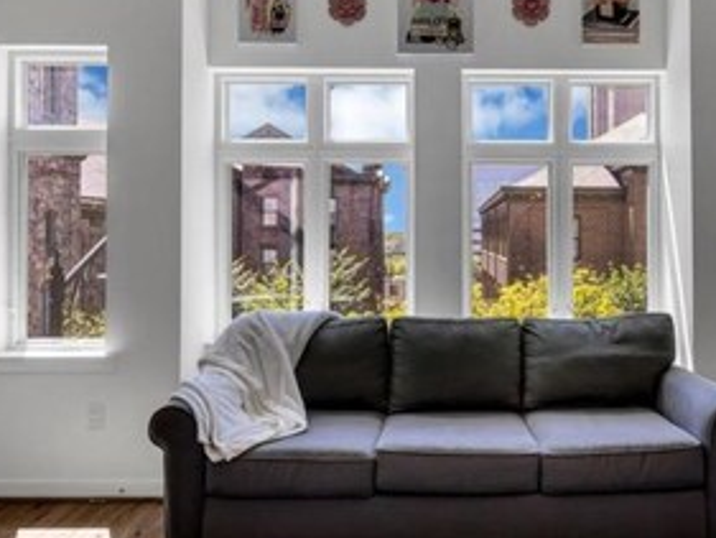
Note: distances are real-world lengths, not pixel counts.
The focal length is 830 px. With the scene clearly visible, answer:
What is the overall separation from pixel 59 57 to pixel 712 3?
3322mm

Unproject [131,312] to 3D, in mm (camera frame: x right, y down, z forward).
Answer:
(-1083, 195, 4237)

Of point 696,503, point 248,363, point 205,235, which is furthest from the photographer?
point 205,235

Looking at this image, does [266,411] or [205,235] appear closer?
[266,411]

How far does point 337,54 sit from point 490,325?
1625 millimetres

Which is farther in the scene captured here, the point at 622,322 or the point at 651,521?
the point at 622,322

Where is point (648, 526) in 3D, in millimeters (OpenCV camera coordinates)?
(1130, 990, 3207)

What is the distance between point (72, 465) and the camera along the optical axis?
4.32 metres

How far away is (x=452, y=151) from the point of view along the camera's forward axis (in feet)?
14.1

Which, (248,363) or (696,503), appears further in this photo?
(248,363)

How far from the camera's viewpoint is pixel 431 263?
437cm

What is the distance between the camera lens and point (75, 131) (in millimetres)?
4383

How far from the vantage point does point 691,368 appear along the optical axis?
4.05 m

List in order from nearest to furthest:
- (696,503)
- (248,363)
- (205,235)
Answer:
(696,503) → (248,363) → (205,235)

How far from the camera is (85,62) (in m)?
4.37

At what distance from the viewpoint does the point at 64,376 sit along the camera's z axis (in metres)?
4.28

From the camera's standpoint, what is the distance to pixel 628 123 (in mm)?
4347

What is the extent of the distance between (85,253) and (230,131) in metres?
0.97

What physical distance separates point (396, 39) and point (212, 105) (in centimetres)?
106

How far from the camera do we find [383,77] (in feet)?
14.5

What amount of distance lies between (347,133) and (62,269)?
5.29 ft

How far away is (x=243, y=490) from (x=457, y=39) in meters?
2.43

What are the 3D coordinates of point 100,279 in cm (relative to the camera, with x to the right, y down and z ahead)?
(-129, 4, 442)
